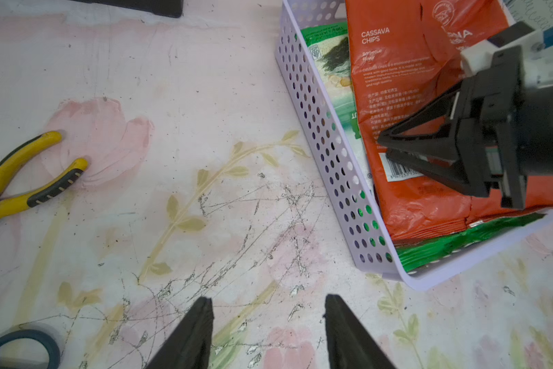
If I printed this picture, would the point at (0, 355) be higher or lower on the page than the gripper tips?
lower
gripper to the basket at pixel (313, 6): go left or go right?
right
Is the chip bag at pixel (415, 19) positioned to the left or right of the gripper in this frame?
right
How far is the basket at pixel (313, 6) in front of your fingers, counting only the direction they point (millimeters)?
315
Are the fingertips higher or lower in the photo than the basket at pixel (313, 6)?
lower
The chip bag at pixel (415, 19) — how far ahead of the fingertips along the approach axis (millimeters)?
238
